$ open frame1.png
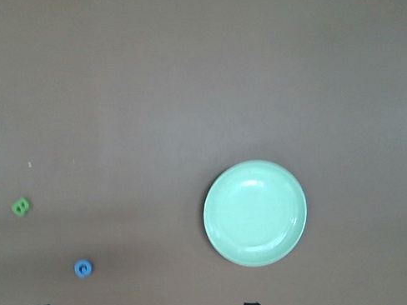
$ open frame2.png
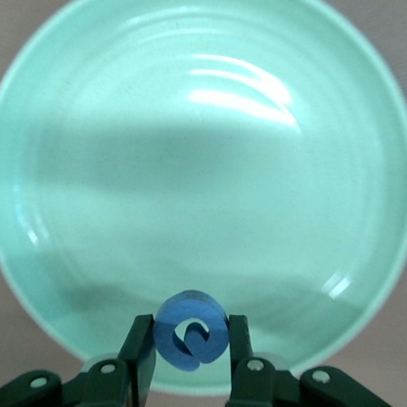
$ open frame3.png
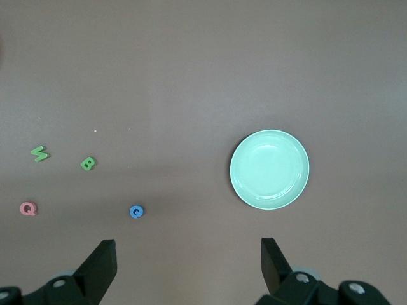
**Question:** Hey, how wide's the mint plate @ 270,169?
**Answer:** 0.200 meters

